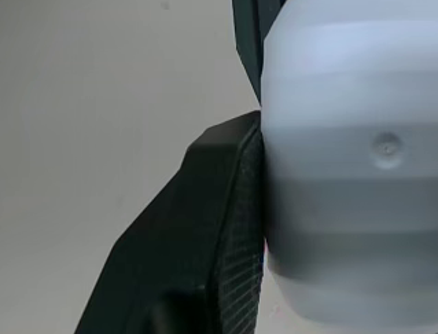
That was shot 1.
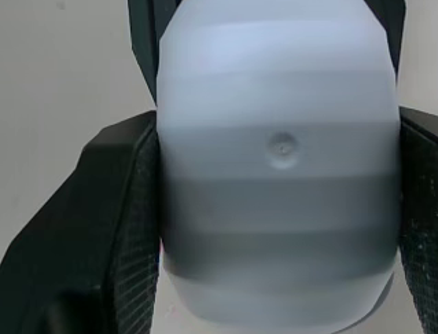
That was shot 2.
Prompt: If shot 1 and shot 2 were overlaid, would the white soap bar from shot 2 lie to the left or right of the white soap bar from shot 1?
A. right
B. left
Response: B.

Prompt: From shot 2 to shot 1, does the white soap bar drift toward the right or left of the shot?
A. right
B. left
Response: A.

